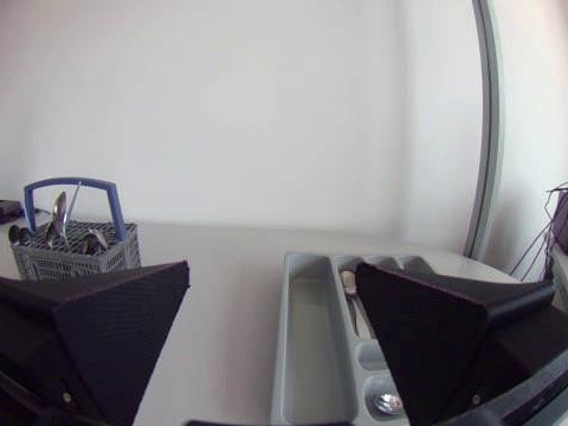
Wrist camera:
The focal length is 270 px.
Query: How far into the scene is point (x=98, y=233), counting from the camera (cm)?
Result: 30.4 cm.
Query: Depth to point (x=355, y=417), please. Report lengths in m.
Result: 0.194 m.
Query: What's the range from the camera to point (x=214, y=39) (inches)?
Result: 26.0 in.
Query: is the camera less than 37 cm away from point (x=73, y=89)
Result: Nope.
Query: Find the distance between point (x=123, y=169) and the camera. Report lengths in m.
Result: 0.766 m.
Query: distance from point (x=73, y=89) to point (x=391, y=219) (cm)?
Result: 120.8 cm.
